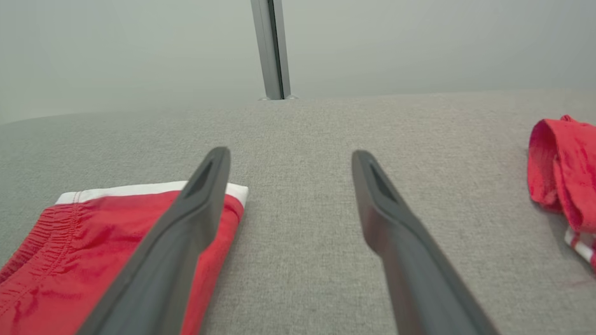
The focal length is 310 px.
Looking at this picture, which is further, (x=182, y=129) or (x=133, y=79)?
(x=133, y=79)

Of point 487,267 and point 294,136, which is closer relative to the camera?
point 487,267

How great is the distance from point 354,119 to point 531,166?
183 millimetres

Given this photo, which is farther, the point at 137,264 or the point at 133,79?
the point at 133,79

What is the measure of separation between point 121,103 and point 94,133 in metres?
0.464

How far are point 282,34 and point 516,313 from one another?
650 mm

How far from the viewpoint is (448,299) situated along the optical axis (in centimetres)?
6.3

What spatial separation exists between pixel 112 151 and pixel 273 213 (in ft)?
0.775

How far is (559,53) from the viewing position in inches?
24.48

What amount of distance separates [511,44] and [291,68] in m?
0.471

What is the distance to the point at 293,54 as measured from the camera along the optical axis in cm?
70.5

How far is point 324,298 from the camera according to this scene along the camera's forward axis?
0.200 meters

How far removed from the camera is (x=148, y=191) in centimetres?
23.9

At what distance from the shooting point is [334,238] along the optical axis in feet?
0.765

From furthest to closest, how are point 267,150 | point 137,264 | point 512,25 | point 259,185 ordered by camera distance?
point 512,25 → point 267,150 → point 259,185 → point 137,264

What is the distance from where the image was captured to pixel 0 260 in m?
0.248

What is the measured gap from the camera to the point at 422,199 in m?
0.256

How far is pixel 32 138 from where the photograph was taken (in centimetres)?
43.7

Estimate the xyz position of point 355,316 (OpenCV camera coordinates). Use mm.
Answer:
(33, 87, 191)

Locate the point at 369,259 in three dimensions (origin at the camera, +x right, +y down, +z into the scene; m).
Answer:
(0.048, 0.062, 0.218)

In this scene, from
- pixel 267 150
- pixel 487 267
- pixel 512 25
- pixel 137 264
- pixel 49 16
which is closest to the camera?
pixel 137 264

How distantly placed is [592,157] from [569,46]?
56.5 cm

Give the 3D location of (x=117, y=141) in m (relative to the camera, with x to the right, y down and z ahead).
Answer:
(-0.231, -0.034, 0.391)
